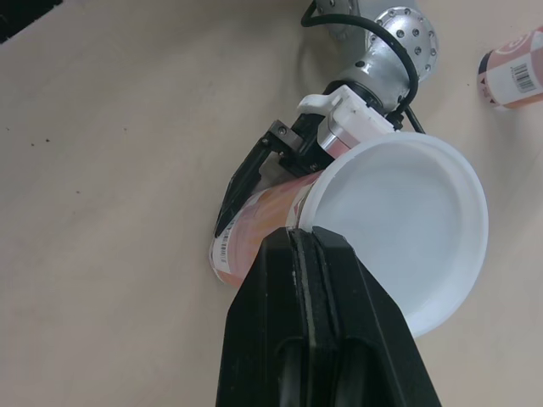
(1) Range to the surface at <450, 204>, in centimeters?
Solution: About 11.0cm.
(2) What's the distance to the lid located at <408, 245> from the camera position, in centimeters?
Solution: About 11.7cm.
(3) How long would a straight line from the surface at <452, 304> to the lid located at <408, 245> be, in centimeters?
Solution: About 2.4cm.
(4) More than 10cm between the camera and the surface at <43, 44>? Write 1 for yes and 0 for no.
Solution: 1
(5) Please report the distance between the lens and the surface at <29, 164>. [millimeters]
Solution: About 204mm.
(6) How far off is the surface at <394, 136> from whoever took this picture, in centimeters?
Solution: About 9.7cm.
